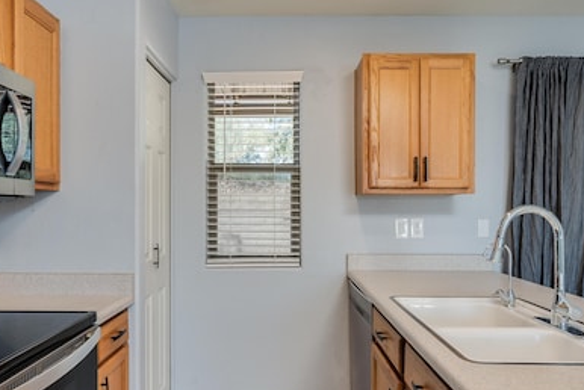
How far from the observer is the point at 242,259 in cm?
287

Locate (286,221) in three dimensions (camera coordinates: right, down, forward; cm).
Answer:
(-3, 17, 289)

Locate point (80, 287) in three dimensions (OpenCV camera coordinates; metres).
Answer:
(-0.98, 0.43, 2.08)

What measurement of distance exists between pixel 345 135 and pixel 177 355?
5.72 ft

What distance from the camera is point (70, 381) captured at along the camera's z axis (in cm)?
144

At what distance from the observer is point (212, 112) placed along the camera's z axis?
9.57 feet

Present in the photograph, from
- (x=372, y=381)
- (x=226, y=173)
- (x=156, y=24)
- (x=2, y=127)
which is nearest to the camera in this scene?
(x=2, y=127)

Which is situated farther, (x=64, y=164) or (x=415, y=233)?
(x=415, y=233)

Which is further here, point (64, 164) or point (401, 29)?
point (401, 29)

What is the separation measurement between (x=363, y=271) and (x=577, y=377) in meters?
1.81

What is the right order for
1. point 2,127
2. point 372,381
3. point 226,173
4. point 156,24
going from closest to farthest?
point 2,127
point 372,381
point 156,24
point 226,173

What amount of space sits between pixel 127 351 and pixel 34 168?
2.91ft

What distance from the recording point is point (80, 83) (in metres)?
2.13

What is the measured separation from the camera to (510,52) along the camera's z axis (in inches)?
115

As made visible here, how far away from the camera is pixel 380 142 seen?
260 cm

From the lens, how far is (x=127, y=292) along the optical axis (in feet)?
6.80

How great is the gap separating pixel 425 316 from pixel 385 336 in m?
0.20

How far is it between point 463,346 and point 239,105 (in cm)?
204

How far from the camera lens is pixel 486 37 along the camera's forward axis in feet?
9.61

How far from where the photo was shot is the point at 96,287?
208 centimetres

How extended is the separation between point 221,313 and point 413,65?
187 cm

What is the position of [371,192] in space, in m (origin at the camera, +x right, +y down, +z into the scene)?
(0.45, -0.01, 2.60)

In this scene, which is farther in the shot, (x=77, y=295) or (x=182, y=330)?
(x=182, y=330)
